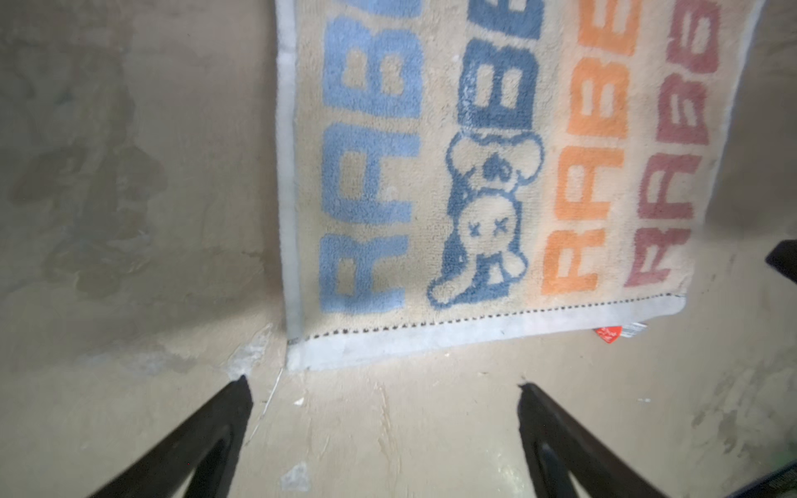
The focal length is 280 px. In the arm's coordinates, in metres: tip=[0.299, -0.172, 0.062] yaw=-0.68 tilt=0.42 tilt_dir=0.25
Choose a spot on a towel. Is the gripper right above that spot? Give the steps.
Towel: at (497, 173)
Going straight down, the gripper lands at: (358, 339)
Gap right in the image ≈ 0.071 m
Gap up in the image ≈ 0.077 m
Image right, in the arm's axes = (cos(yaw), sin(yaw)) = (cos(-0.68), sin(-0.68)) = (0.778, -0.629)
Image up, in the arm's axes = (-sin(yaw), cos(yaw)) = (0.629, 0.778)
Move = gap right × image right + gap up × image up = 0.071 × (0.778, -0.629) + 0.077 × (0.629, 0.778) = (0.104, 0.015) m
Goal = tip + move = (0.299, -0.172) + (0.104, 0.015) = (0.403, -0.157) m
Distance to move = √(0.104² + 0.015²) = 0.105 m
Lined up (within 0.02 m)? 0.105 ≥ 0.02, so no
